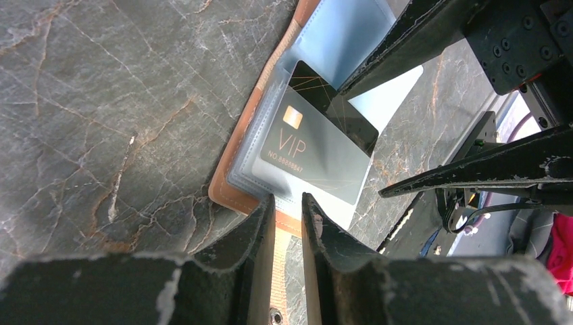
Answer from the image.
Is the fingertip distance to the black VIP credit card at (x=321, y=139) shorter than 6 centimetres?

Yep.

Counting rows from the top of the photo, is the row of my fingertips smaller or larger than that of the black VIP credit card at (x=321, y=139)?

Larger.

